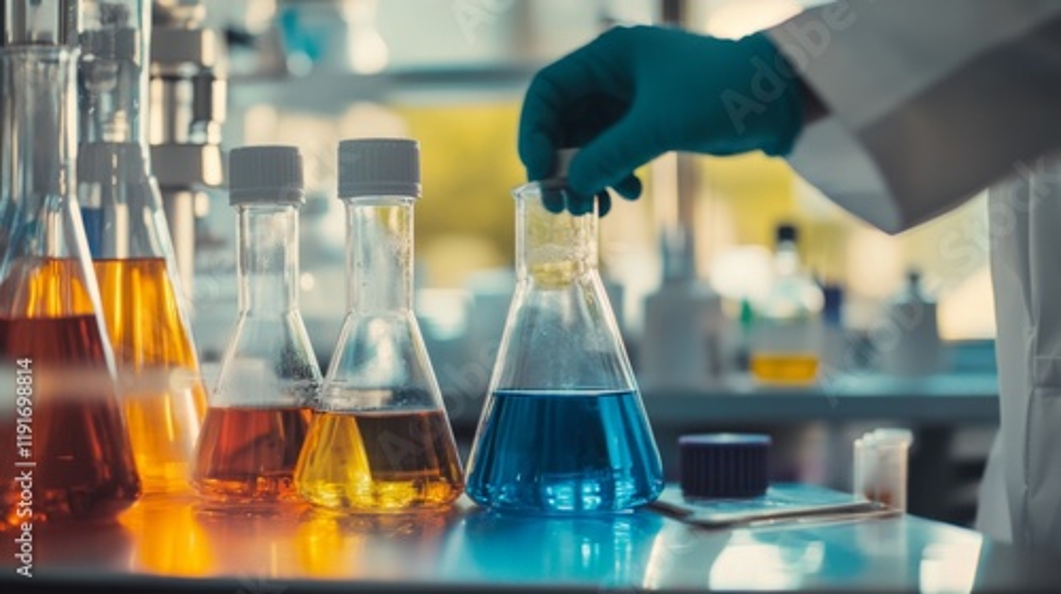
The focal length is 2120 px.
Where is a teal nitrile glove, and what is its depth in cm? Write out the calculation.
Location: (656, 105)
Endpoints: (520, 128), (796, 81)
Size in the image = √((796 - 520)² + (128 - 81)²) = 280 px
Actual size ≈ 15.9 cm
Distance = focal length × actual size / size in the image = 2120 × 15.9 / 280 = 120.4 cm
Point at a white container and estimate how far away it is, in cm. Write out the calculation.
Location: (883, 465)
Endpoints: (883, 503), (885, 429)
Size in the image = √((885 - 883)² + (503 - 429)²) = 74 px
Actual size ≈ 4.2 cm
Distance = focal length × actual size / size in the image = 2120 × 4.2 / 74 = 120.3 cm
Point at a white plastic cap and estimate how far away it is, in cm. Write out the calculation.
Location: (378, 168)
Endpoints: (340, 168), (419, 166)
Size in the image = √((419 - 340)² + (168 - 166)²) = 79 px
Actual size ≈ 4.0 cm
Distance = focal length × actual size / size in the image = 2120 × 4.0 / 79 = 107.3 cm
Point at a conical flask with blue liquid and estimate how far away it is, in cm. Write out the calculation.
Location: (561, 380)
Endpoints: (561, 155), (569, 512)
Size in the image = √((569 - 561)² + (512 - 155)²) = 357 px
Actual size ≈ 18.4 cm
Distance = focal length × actual size / size in the image = 2120 × 18.4 / 357 = 109.3 cm
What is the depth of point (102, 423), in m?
1.061
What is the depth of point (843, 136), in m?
1.166
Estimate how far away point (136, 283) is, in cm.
116.1
